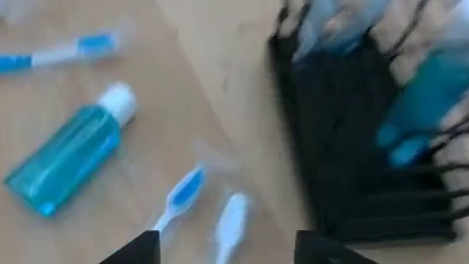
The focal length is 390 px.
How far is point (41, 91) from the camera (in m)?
0.268
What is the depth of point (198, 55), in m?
0.284
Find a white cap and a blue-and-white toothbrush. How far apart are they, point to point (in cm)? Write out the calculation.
White cap: at (117, 99), depth ≈ 23.7 cm
Blue-and-white toothbrush: at (184, 194), depth ≈ 21.2 cm
Offset in the image plane ≈ 6.9 cm
Depth offset = 23.7 - 21.2 = 2.5 cm
Straight-line distance = √(offset in the image plane² + depth offset²) = √(6.9² + 2.5²) = 7.3 cm
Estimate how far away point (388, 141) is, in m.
0.213
